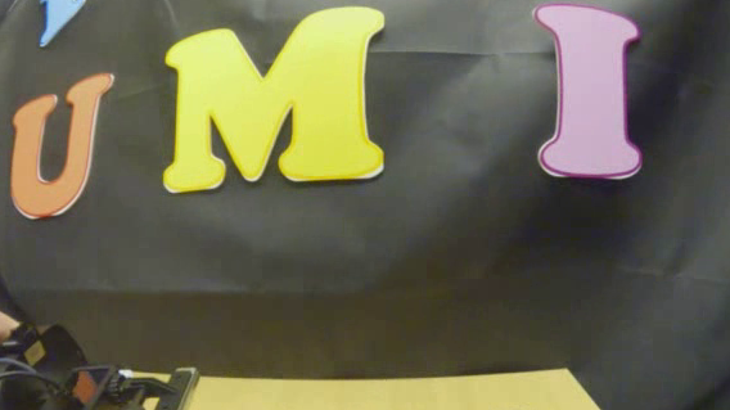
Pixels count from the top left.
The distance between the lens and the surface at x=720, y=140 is 48.0 cm.
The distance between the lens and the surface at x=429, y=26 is 56.0 cm.
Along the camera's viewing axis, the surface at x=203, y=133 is 60.7 cm out.
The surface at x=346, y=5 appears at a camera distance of 57.8 cm.
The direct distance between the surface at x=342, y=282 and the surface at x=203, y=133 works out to 34.2 cm.
